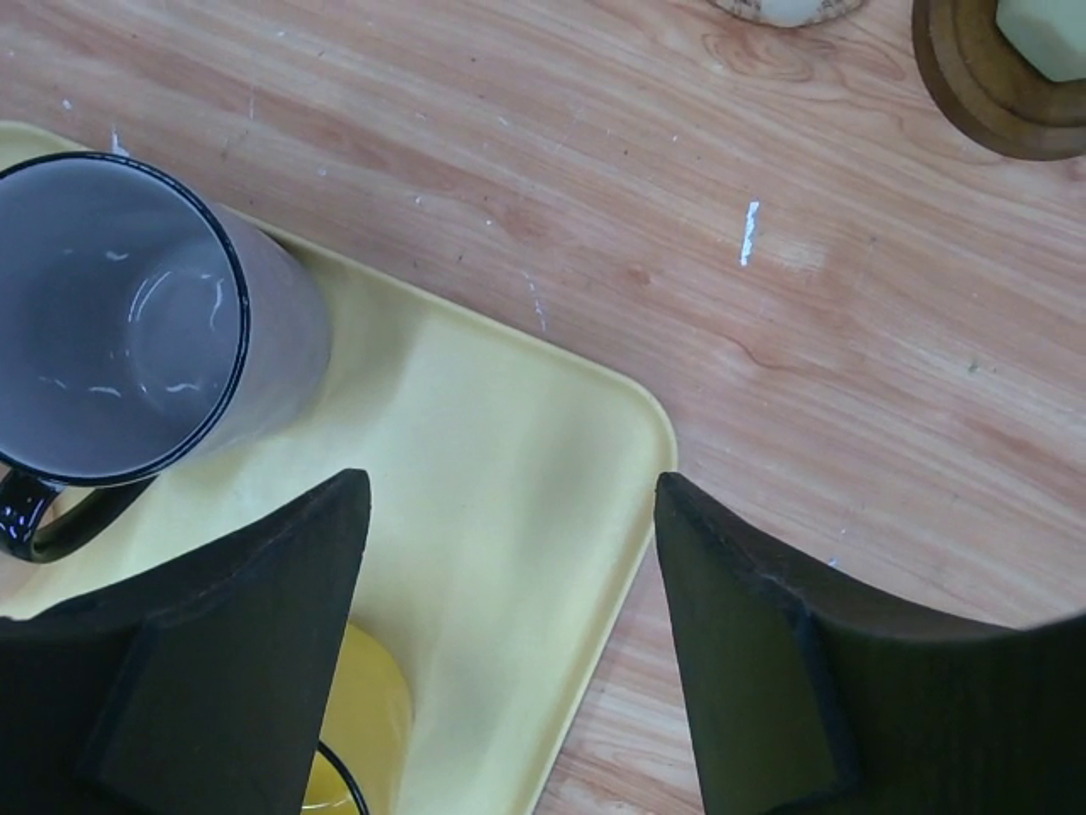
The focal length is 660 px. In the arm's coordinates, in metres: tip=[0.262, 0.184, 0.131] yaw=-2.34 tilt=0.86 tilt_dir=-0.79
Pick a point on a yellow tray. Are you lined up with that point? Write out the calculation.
Yellow tray: at (511, 454)
Where the gripper would land if lowered straight down: (514, 452)
Offset right in the image ≈ -0.002 m
Offset up in the image ≈ -0.001 m
Image right, in the arm's axes = (cos(yaw), sin(yaw)) = (cos(-2.34), sin(-2.34)) = (-0.696, -0.718)
Image up, in the arm's axes = (-sin(yaw), cos(yaw)) = (0.718, -0.696)
Move = offset right · image right + offset up · image up = -0.002 · (-0.696, -0.718) + (-0.001) · (0.718, -0.696) = (0.001, 0.002) m
Goal = tip + move = (0.262, 0.184) + (0.001, 0.002) = (0.263, 0.186) m
Length of the move = √(0.001² + 0.002²) = 0.002 m
Lined up (within 0.02 m)? 0.002 < 0.02, so yes
